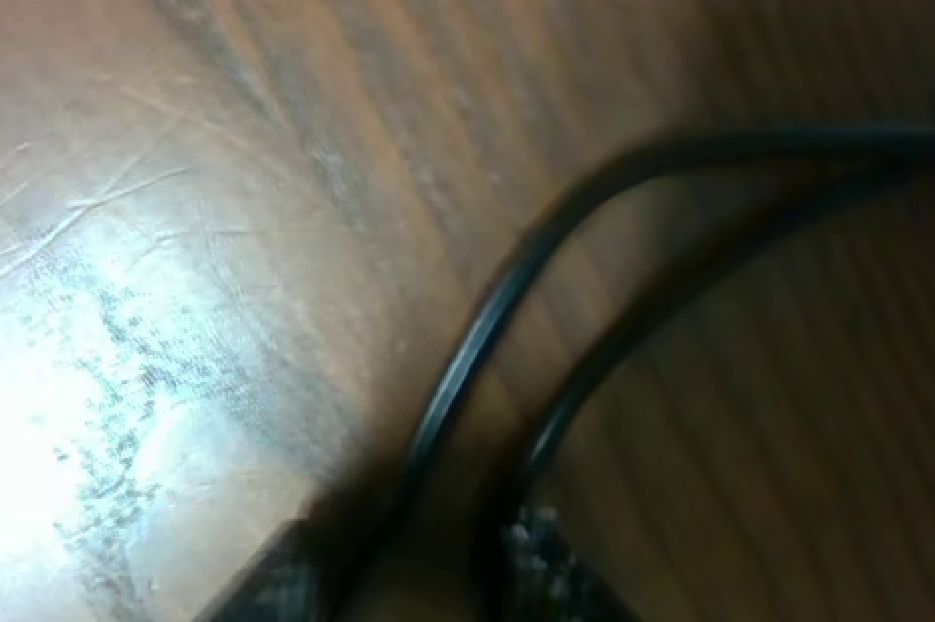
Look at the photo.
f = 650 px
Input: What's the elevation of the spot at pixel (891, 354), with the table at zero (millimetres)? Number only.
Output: 0
